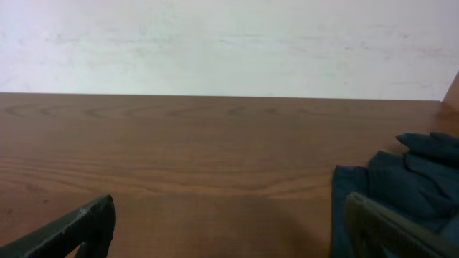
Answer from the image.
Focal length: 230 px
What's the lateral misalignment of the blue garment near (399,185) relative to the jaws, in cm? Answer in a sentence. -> To line the gripper up with the blue garment near (399,185), it needs to move 21.9cm to the right.
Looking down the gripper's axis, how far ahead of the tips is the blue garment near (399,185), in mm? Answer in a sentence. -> Measured along the approach axis, the fingertips are short of the blue garment near (399,185) by 168mm.
